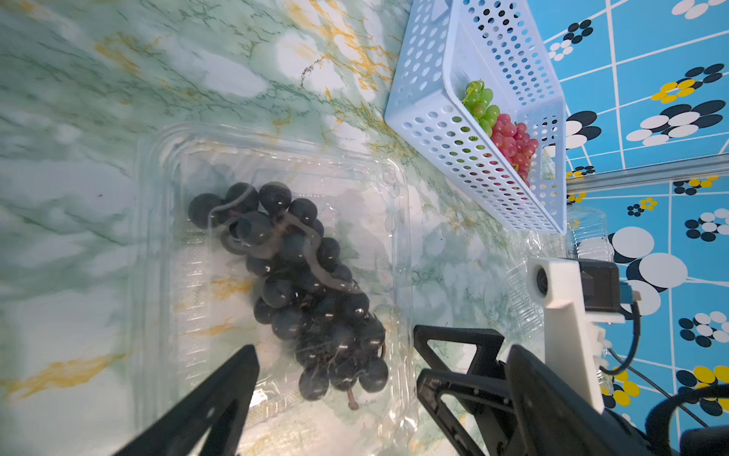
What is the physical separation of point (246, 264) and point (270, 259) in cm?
1.6

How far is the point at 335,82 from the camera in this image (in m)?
0.226

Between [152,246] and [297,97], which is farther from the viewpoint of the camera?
[297,97]

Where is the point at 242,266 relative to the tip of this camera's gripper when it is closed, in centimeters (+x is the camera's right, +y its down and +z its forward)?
(-8.7, -1.9, 7.0)

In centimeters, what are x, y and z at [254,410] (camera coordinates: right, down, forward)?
(-7.8, 11.8, 16.3)

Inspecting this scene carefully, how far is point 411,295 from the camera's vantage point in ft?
0.889

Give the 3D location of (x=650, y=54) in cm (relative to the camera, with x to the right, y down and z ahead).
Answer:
(45.8, -25.0, 42.3)

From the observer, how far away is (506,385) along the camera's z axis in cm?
14.6

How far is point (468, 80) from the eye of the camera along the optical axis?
0.385m

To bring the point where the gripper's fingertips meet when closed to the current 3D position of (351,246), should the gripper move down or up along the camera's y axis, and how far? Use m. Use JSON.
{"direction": "up", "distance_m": 0.024}

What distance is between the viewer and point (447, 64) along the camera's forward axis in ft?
0.637

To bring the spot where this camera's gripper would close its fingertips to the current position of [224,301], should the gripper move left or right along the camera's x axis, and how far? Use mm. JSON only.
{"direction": "left", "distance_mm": 94}

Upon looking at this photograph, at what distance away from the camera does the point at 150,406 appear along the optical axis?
5.19 inches

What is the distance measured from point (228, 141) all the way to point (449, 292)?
0.909ft

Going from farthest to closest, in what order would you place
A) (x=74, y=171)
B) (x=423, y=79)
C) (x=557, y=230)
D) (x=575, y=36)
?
(x=575, y=36) > (x=557, y=230) > (x=423, y=79) > (x=74, y=171)

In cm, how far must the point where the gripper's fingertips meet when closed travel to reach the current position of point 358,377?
7.6

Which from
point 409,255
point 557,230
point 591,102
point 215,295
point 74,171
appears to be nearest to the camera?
point 74,171

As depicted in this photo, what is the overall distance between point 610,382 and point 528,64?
72.0 centimetres

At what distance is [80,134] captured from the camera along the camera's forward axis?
4.84 inches

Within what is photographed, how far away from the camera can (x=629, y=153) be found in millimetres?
647

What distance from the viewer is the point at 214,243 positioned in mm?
156

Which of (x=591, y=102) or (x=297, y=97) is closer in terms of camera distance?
(x=297, y=97)

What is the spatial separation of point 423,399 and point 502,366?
0.340 feet

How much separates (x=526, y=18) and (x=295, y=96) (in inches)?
14.50

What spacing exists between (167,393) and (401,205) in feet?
0.715

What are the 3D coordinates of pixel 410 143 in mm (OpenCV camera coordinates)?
(37, -72, 278)

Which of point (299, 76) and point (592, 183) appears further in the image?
point (592, 183)
